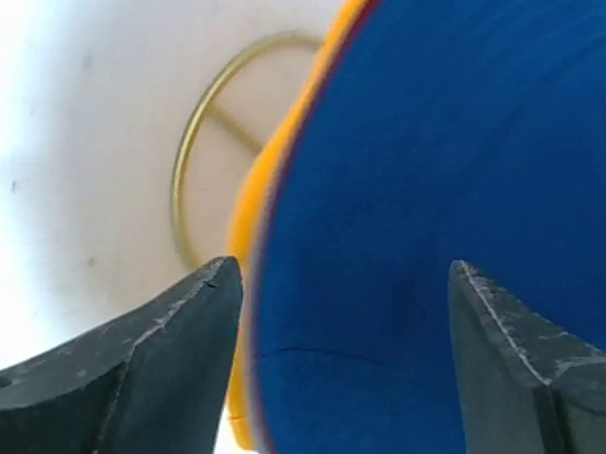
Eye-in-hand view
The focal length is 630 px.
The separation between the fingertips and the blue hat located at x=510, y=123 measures 70 millimeters.
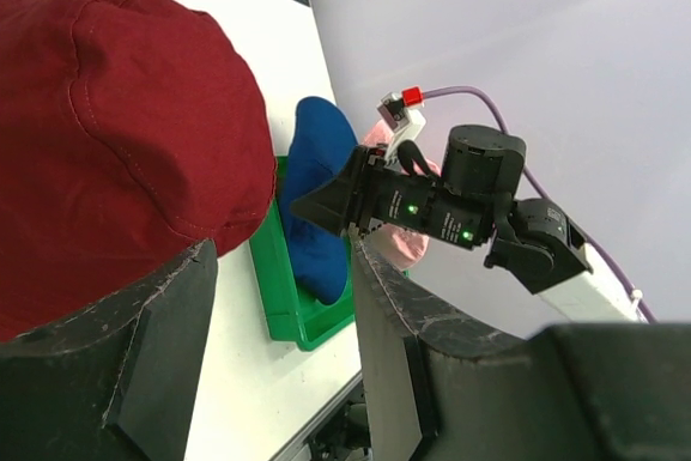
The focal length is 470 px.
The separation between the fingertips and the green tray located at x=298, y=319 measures 444 millimeters.
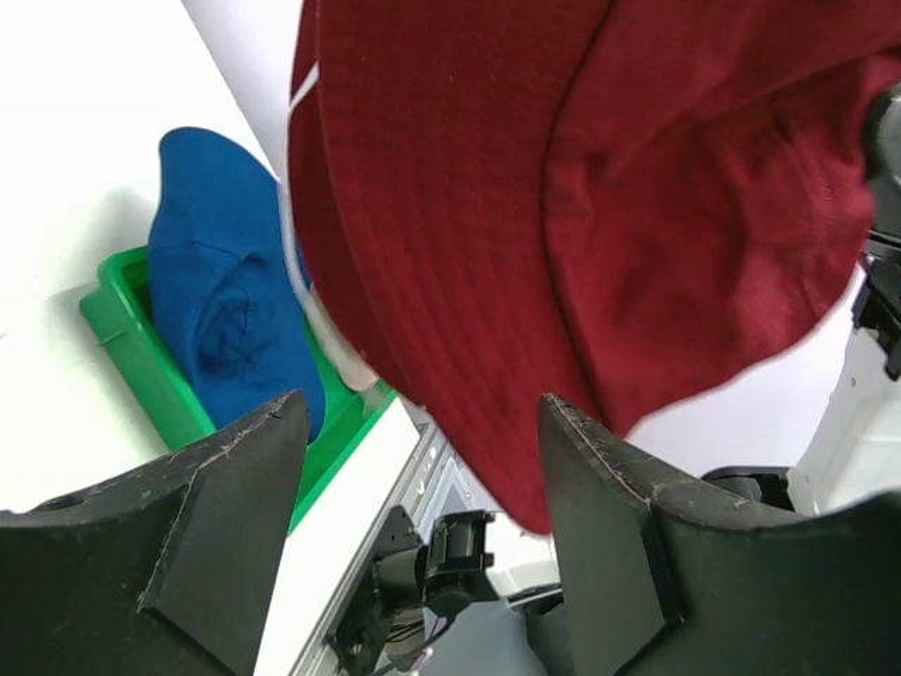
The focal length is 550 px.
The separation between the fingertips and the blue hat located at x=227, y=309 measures 313 millimeters.
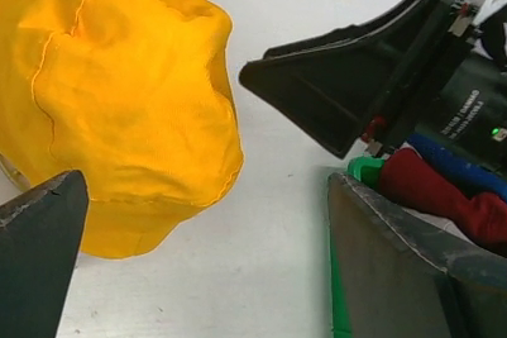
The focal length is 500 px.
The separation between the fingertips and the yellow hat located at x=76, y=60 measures 136 millimeters.
